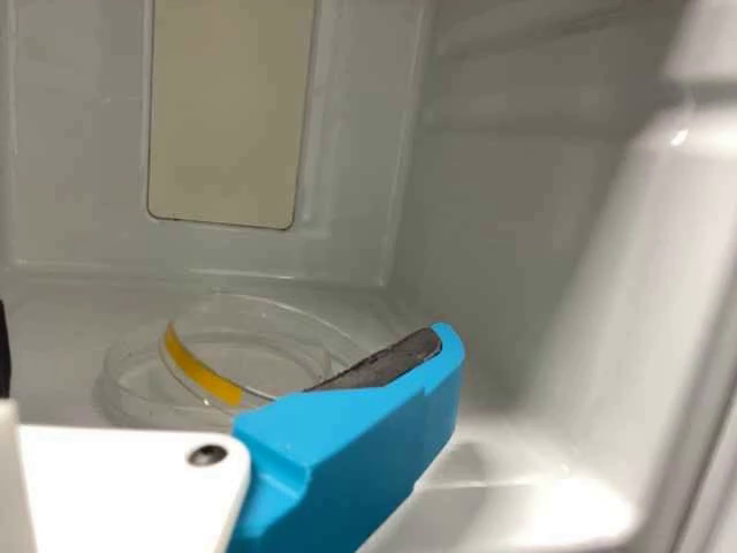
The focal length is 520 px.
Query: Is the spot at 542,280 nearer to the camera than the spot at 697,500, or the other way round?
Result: the spot at 697,500
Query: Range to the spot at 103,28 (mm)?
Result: 310 millimetres
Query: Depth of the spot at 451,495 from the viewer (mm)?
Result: 176 millimetres
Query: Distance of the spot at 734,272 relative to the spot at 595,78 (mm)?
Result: 95 millimetres
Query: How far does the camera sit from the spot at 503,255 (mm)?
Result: 259 millimetres
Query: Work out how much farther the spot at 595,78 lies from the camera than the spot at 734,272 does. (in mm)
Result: 56 millimetres
